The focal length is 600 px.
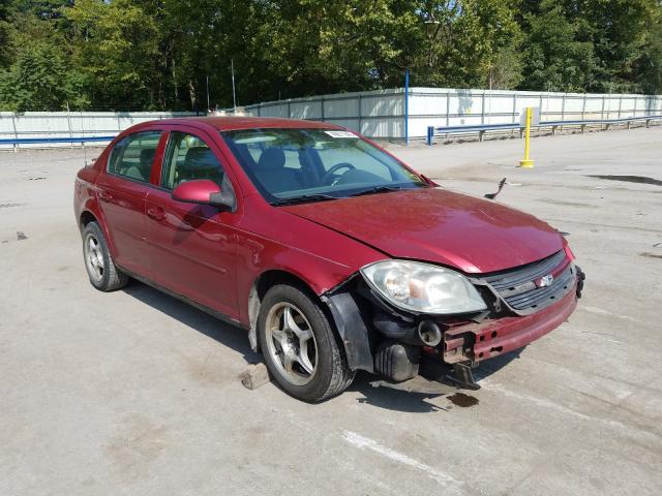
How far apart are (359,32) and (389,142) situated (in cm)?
517

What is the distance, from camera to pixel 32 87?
130ft

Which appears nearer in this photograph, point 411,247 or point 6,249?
point 411,247

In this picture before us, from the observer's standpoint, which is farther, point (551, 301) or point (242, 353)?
point (242, 353)

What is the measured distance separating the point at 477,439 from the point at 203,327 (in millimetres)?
2502

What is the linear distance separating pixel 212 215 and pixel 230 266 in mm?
383

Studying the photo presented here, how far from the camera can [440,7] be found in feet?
95.0

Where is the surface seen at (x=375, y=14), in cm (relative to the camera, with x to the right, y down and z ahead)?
(197, -1020, 2627)

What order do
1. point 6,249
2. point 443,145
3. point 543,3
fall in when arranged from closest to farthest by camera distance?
point 6,249
point 443,145
point 543,3

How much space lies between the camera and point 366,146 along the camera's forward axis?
16.6ft

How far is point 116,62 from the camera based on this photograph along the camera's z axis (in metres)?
42.5

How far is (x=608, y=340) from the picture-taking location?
4.36 m

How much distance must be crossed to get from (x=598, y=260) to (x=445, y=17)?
83.0 ft

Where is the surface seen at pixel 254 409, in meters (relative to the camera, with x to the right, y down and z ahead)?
(-0.44, 0.94, 3.49)

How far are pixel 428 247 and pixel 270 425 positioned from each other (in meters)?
1.31

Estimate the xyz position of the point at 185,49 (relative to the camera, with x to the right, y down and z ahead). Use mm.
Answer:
(-9950, -13633, 41125)

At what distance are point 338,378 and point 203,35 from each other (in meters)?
39.6

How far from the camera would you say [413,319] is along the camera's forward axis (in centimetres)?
304

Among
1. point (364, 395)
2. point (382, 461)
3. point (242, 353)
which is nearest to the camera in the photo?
point (382, 461)

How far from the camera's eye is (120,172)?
5387mm

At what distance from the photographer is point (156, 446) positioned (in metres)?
3.14

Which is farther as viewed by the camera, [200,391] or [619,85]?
[619,85]

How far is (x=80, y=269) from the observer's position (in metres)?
6.79
